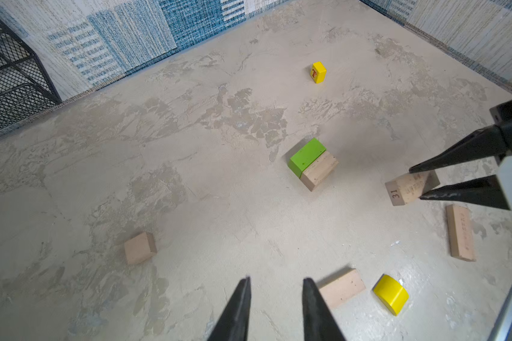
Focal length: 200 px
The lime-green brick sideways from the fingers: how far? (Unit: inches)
Right by 2.6 in
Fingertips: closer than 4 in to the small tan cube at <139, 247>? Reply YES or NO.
NO
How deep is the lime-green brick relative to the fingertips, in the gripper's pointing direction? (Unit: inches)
9.8 in
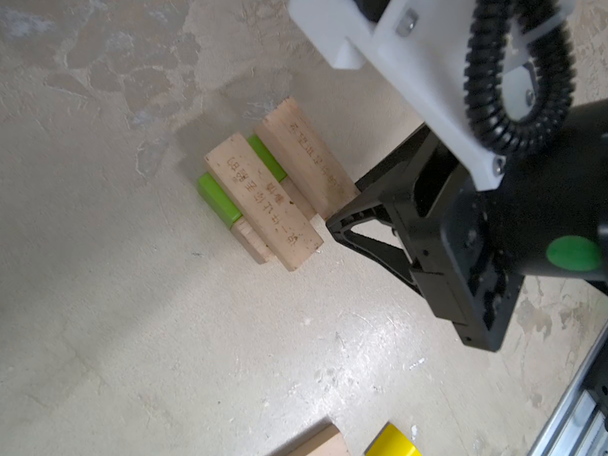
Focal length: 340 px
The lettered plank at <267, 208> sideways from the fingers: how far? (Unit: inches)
Left by 1.5 in
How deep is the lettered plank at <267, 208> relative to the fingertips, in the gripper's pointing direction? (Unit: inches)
4.7 in
